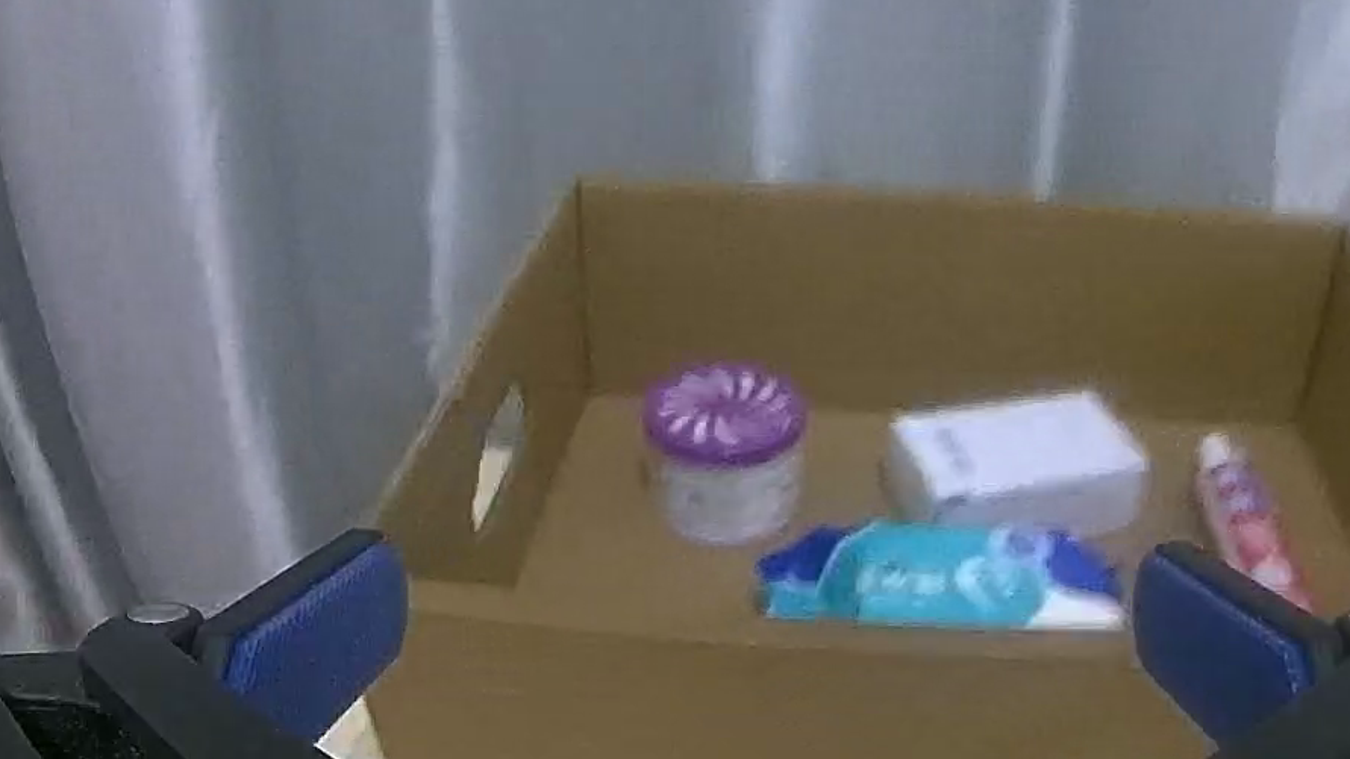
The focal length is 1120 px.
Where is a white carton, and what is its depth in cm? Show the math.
Location: (1018, 464)
Edges: (889, 448), (1149, 473)
Size in the image = sqrt((1149 - 889)^2 + (473 - 448)^2) = 261 px
True size: about 10.2 cm
Distance from the camera = focal length * true size / size in the image = 1120 * 10.2 / 261 = 43.8 cm
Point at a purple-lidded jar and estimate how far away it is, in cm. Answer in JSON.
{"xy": [726, 452], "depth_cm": 40.1}
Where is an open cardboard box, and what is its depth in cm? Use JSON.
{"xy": [768, 687], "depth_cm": 24.1}
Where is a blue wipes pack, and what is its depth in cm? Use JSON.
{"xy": [943, 573], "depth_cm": 33.4}
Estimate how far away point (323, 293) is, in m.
0.567
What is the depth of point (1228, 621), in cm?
10.5
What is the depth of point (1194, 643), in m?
0.112
